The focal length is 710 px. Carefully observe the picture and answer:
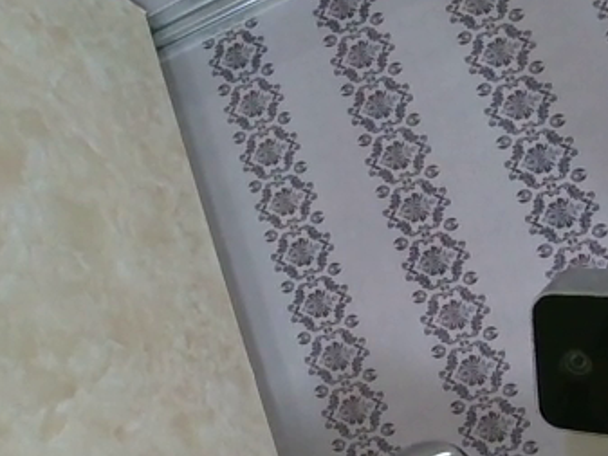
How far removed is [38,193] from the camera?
49.7 cm

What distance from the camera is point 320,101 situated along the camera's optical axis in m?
0.80

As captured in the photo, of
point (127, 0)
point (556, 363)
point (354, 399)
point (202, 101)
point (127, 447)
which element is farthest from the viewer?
point (202, 101)

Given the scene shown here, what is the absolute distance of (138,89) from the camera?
0.72 meters

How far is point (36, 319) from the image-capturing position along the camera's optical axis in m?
0.44

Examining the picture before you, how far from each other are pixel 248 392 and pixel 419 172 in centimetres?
28.8

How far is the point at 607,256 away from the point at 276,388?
36.5 cm

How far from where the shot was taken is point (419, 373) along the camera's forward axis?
0.72m

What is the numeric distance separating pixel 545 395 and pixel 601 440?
0.02 meters

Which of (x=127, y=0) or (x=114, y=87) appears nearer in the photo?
(x=114, y=87)

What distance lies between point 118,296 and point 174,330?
0.239ft

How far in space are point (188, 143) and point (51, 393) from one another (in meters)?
0.46

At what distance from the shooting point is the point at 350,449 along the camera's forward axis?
0.73m

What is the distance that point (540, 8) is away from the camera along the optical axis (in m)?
0.73

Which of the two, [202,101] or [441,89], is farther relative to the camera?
[202,101]

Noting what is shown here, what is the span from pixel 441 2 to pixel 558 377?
2.134 ft

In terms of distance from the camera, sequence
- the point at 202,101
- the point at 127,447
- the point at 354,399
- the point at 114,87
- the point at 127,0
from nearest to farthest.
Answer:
1. the point at 127,447
2. the point at 114,87
3. the point at 354,399
4. the point at 127,0
5. the point at 202,101

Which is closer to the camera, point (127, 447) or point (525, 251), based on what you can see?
point (127, 447)

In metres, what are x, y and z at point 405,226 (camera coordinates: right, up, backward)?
(0.107, 0.001, -0.747)

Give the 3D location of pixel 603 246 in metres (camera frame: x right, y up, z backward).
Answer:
(0.293, -0.017, -0.679)

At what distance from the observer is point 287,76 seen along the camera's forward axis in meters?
0.82

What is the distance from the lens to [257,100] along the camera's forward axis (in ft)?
2.71

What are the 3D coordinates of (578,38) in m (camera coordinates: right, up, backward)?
(0.275, 0.189, -0.718)
